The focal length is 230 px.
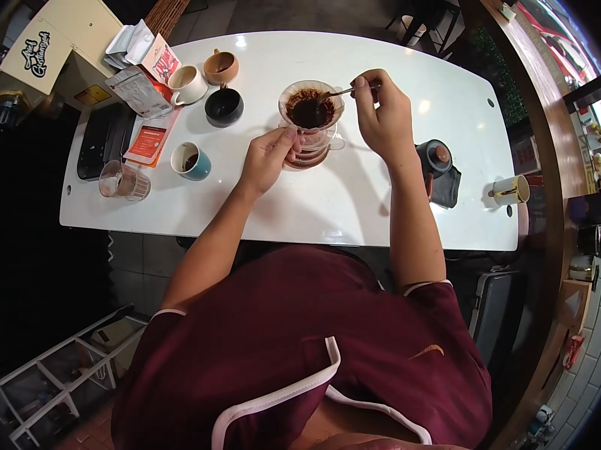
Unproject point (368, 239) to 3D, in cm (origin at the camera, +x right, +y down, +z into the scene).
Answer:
(14.4, 3.1, 47.4)

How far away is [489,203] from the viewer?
1.584ft

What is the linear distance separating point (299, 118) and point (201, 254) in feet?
0.857

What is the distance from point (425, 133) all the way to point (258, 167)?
1936 mm

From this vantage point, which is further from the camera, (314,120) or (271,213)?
(271,213)

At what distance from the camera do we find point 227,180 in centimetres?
47.1

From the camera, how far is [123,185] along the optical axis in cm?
38.0

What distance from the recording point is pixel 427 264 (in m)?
0.306

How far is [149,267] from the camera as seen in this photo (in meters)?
1.424

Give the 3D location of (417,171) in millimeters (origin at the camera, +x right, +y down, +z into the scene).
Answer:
(156, -72, 274)

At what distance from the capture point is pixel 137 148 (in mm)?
463

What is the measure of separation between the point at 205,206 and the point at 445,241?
1.983 feet

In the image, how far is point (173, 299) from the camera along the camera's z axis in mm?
291

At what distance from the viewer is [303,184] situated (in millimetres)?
474

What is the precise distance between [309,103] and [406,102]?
0.170 m

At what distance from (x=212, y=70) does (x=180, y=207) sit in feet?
1.152

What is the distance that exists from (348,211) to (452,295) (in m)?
0.267

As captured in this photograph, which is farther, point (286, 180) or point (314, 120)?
point (286, 180)

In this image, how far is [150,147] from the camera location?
462 mm

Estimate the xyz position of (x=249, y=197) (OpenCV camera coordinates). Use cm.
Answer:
(-7.4, -4.1, 33.6)

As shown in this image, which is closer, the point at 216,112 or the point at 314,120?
the point at 314,120
